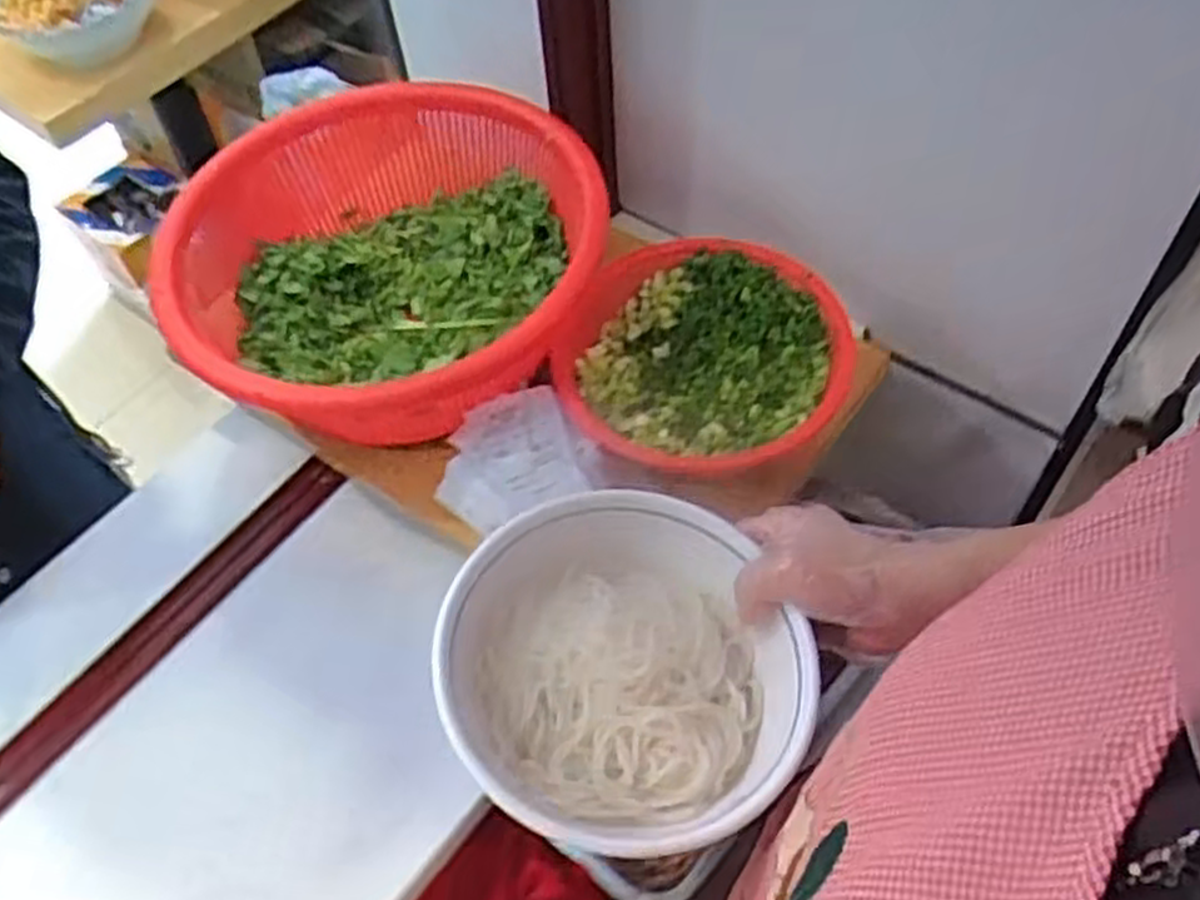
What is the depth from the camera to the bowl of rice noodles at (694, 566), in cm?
51.1
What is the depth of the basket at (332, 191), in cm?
75.6
